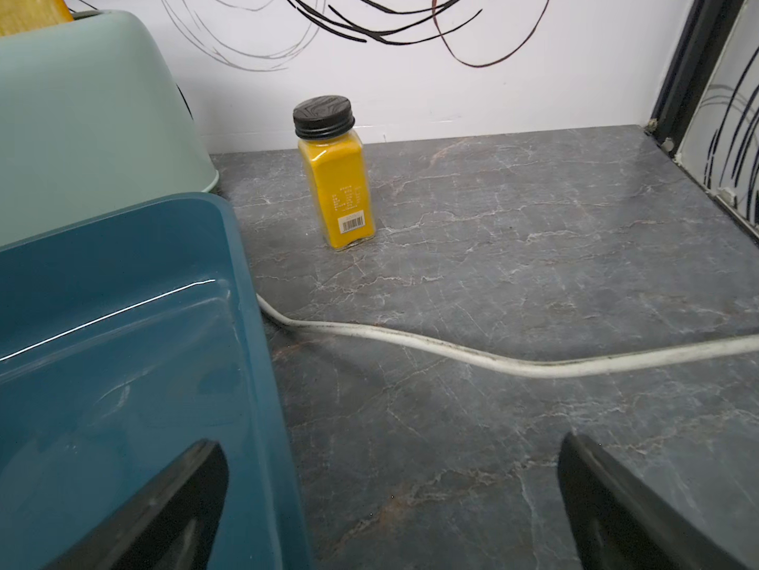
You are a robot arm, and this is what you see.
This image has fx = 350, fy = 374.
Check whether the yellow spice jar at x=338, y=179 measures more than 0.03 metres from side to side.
yes
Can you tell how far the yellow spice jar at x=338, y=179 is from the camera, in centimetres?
26.4 centimetres
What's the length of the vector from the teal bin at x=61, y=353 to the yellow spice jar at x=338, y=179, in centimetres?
22.4 centimetres
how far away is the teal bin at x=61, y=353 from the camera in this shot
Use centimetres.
24.7 centimetres
